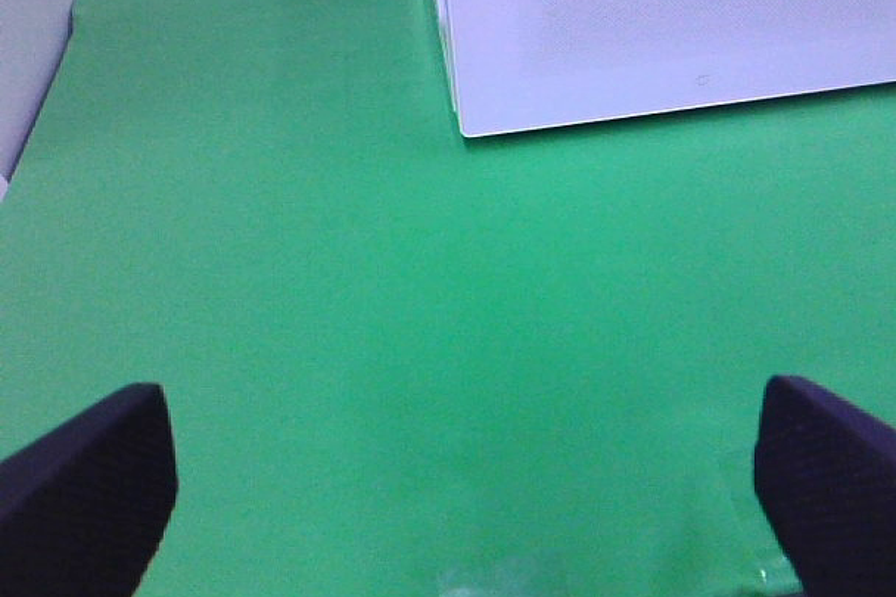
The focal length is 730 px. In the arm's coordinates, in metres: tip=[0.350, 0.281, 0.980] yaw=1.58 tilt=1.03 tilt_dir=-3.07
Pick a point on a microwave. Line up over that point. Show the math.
Microwave: at (678, 9)
Going straight down, the gripper lands: below the picture
Offset right in the picture ≈ 0.128 m
Offset up in the picture ≈ 0.377 m
Picture right, in the arm's axes = (cos(yaw), sin(yaw)) = (cos(1.58), sin(1.58)) = (-0.009, 1.000)
Picture up, in the arm's axes = (-sin(yaw), cos(yaw)) = (-1.000, -0.009)
Move = offset right × picture right + offset up × picture up = 0.128 × (-0.009, 1.000) + 0.377 × (-1.000, -0.009) = (-0.378, 0.125) m
Target = tip + move = (0.350, 0.281) + (-0.378, 0.125) = (-0.028, 0.406) m
Length of the move = √((-0.378)² + 0.125²) = 0.398 m
Lined up already (within 0.02 m)? 0.398 ≥ 0.02, so no
